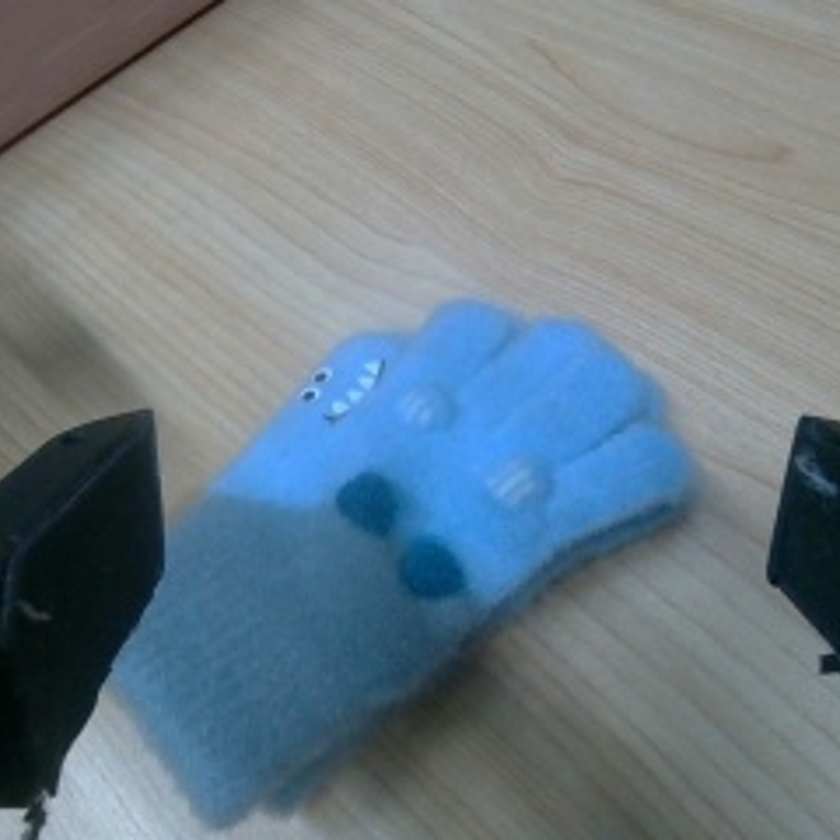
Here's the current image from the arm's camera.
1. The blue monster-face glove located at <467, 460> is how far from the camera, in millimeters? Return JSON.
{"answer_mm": 173}
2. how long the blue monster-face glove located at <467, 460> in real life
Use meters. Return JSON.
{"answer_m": 0.132}
